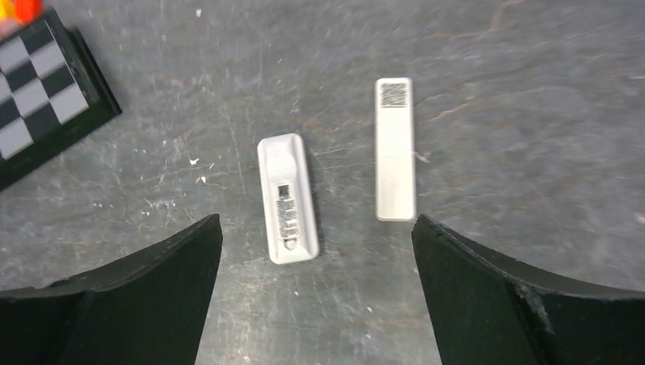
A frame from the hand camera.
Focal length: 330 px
How far to go forward till I'm level with the folding checkerboard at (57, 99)?
Answer: 22.5 centimeters in the pointing direction.
